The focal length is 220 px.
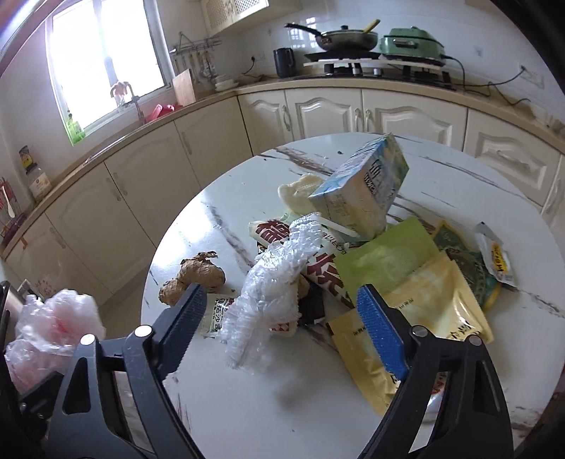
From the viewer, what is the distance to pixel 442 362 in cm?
5.1

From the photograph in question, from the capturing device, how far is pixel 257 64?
1497 mm

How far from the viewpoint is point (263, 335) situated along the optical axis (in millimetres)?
128

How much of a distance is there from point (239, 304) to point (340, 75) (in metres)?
1.014

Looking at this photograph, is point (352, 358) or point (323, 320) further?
point (323, 320)

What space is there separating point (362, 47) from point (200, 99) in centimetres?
98.3

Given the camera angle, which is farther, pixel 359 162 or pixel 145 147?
pixel 145 147

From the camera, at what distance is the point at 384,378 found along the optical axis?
9.9 cm

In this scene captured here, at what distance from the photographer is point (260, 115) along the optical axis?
114.1cm

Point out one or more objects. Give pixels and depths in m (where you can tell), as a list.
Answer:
- ginger root (194, 279)
- red-and-white wrapper (272, 230): 0.196 m
- table (247, 406): 0.109 m
- green pouch (385, 258): 0.138 m
- blue-and-white carton (364, 191): 0.140 m

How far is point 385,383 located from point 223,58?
2.119m

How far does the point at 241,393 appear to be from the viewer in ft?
0.385

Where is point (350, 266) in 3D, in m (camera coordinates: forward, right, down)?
(0.142, 0.048, 0.026)

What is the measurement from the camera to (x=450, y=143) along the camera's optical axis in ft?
1.770

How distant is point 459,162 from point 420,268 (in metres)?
0.298

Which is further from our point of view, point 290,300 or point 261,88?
point 261,88

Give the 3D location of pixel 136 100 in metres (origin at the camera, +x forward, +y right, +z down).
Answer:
(1.063, -0.972, -0.867)

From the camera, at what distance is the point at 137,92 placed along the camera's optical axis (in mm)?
1208
